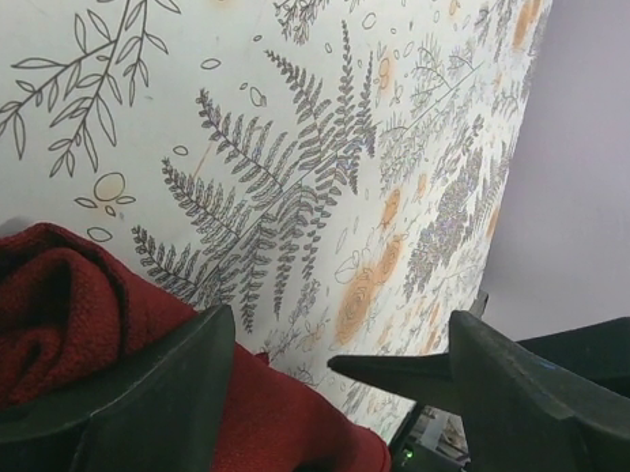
How far into the scene is the spot at pixel <316, 365>, counting from the camera? A rough figure will do. Don't use digits.

Ten inches

How far away does the spot at pixel <336, 335> sit from the point where this was shot? A rough figure will do. Don't use digits.

Eleven inches

how far away is the spot at pixel <0, 348> from the camera in this shot
A rough figure will do. Don't use digits.

Four inches

